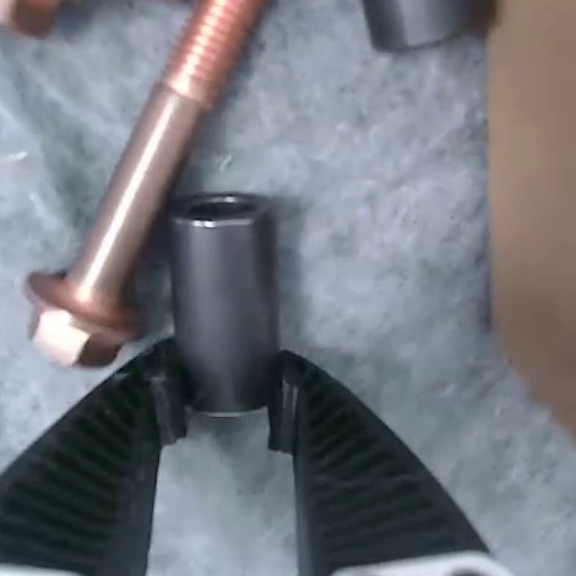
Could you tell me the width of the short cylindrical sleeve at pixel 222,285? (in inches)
0.7 inches.
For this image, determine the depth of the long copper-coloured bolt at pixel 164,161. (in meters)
0.103 meters.
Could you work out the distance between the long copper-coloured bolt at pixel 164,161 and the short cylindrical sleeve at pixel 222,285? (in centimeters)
2.2 centimeters.
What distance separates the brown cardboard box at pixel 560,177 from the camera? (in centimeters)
8.8 centimeters.
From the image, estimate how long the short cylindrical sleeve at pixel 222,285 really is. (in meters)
0.039 meters.
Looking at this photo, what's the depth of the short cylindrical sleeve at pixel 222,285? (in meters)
0.105 meters.
